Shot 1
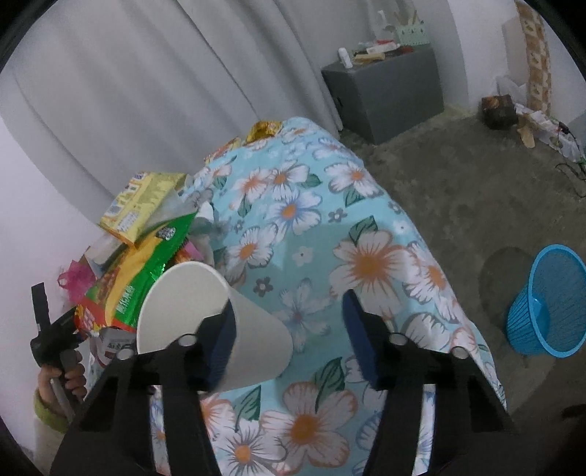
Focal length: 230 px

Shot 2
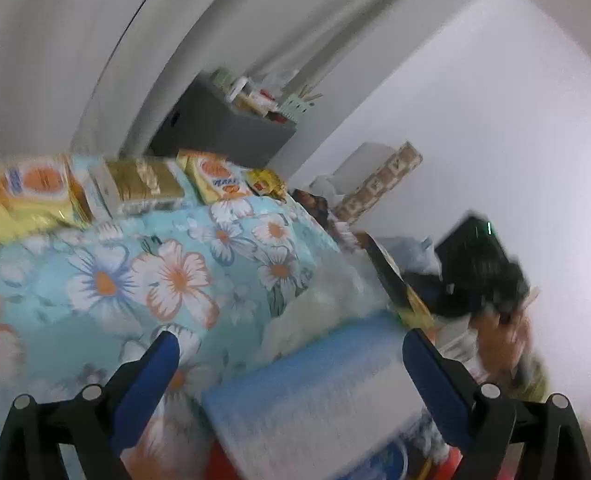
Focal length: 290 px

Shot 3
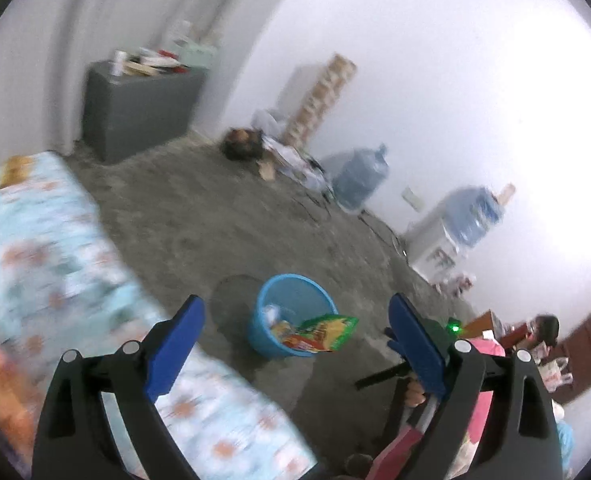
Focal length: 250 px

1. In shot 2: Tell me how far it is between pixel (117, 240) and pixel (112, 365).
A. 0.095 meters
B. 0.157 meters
A
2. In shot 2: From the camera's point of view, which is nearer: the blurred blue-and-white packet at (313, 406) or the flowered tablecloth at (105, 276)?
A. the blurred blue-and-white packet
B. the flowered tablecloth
A
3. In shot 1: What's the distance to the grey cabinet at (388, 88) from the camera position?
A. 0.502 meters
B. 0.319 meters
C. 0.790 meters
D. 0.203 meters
C
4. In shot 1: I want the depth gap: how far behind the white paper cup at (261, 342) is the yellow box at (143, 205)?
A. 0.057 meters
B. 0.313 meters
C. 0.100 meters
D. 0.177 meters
C
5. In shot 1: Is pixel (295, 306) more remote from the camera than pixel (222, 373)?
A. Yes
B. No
A
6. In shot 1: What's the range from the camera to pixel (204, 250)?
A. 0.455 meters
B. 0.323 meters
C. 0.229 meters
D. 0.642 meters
C
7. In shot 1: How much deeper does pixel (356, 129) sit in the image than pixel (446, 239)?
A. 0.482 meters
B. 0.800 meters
A
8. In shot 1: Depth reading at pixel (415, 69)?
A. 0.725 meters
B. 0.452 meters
A
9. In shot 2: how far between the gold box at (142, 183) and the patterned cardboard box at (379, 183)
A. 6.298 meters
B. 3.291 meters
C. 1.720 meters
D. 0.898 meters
C
